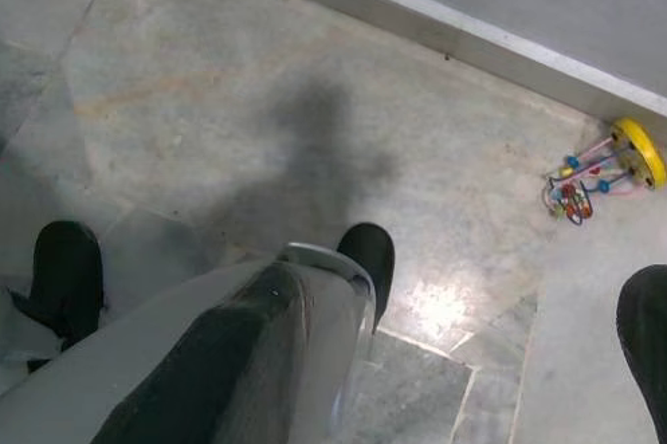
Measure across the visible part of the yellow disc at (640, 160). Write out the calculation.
Actual size ≈ 8.4 cm
Opposite edges: (616, 121), (658, 188)
Apparent size = √((658 - 616)² + (188 - 121)²) = 79 px
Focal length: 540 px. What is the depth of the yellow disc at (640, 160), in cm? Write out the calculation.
Depth = focal length · actual size / apparent size = 540 · 8.4 / 79 = 57.4 cm
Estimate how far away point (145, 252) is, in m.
0.630
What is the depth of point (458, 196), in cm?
63.2
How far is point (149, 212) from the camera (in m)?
0.626
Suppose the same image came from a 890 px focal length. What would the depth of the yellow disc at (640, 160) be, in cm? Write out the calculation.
Depth = focal length · actual size / apparent size = 890 · 8.4 / 79 = 94.6 cm
